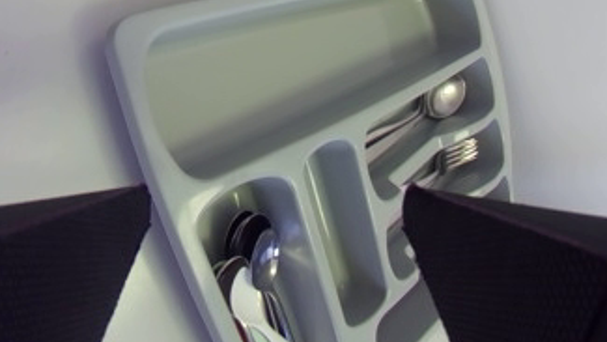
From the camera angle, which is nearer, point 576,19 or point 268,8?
point 268,8

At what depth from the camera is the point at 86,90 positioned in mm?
182

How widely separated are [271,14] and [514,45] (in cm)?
50.4

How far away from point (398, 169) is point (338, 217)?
2.96 inches

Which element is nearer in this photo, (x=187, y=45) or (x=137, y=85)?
(x=137, y=85)

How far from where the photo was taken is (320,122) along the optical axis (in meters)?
0.252

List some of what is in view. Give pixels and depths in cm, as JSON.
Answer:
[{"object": "drawer tray", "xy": [290, 53], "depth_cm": 27.4}]

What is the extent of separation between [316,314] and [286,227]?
6.4cm

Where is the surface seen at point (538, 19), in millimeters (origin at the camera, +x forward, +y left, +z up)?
(541, -360, 210)

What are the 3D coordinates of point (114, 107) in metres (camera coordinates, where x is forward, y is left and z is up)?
(0.193, 0.093, 0.029)

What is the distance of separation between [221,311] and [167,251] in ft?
0.141

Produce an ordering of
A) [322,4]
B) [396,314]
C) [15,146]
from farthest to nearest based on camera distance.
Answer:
[396,314]
[322,4]
[15,146]

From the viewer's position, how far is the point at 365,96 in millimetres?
291

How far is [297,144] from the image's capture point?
224 mm

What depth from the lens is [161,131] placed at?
211mm

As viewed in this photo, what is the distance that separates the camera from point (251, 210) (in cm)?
24.3

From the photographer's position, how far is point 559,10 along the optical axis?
0.512 meters

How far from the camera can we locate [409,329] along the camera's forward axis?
0.321 m
